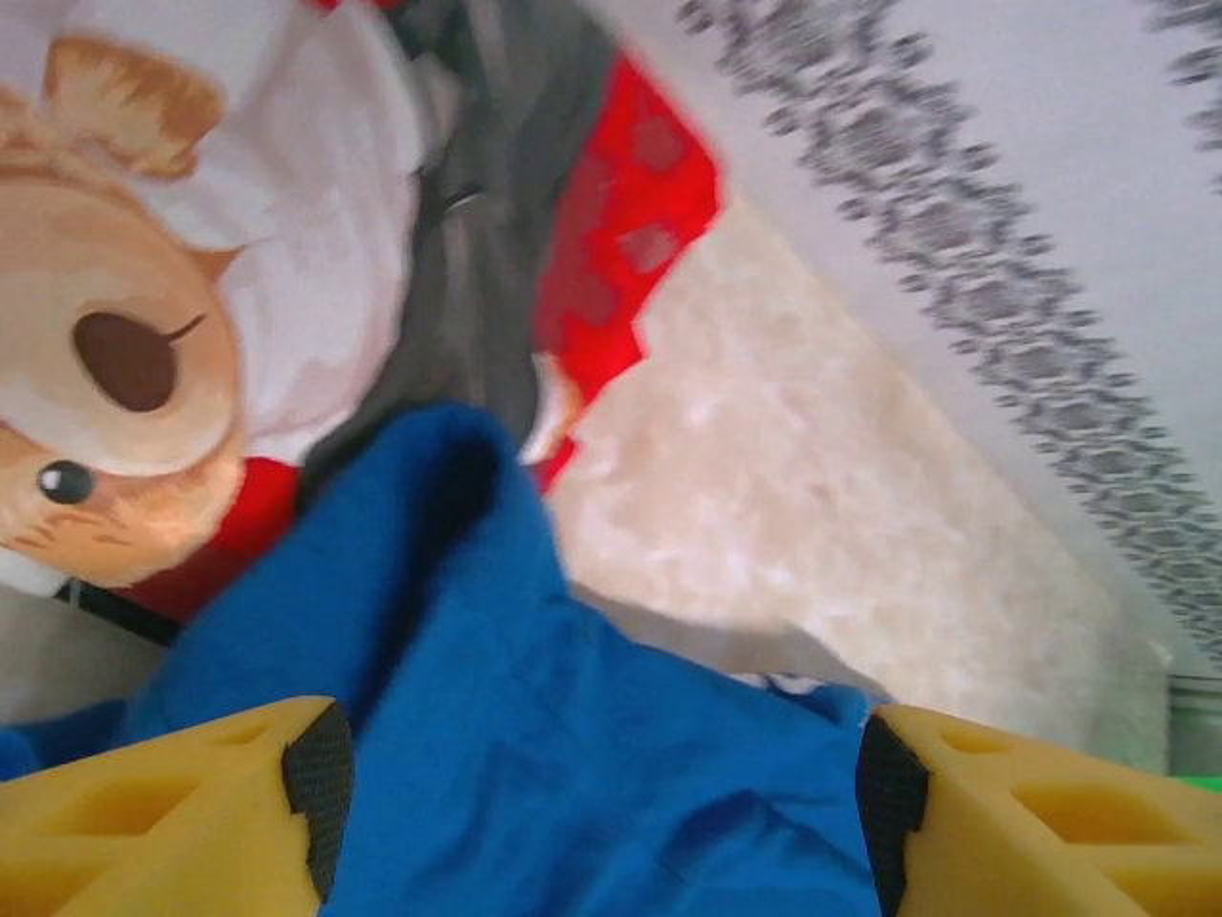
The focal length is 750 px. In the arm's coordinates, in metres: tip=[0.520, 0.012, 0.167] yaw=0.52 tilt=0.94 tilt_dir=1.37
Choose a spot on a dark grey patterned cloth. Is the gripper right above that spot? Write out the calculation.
Dark grey patterned cloth: pixel (999, 180)
Going straight down, the gripper lands at: (329, 685)
Offset right in the image ≈ 0.258 m
Offset up in the image ≈ 0.199 m
Image right, in the arm's axes = (cos(yaw), sin(yaw)) = (cos(0.52), sin(0.52)) = (0.868, 0.497)
Image up, in the arm's axes = (-sin(yaw), cos(yaw)) = (-0.497, 0.868)
Move = offset right × image right + offset up × image up = 0.258 × (0.868, 0.497) + 0.199 × (-0.497, 0.868) = (0.125, 0.301) m
Goal = tip + move = (0.520, 0.012) + (0.125, 0.301) = (0.645, 0.313) m
Length of the move = √(0.125² + 0.301²) = 0.326 m
Lined up (within 0.02 m)? 0.326 ≥ 0.02, so no
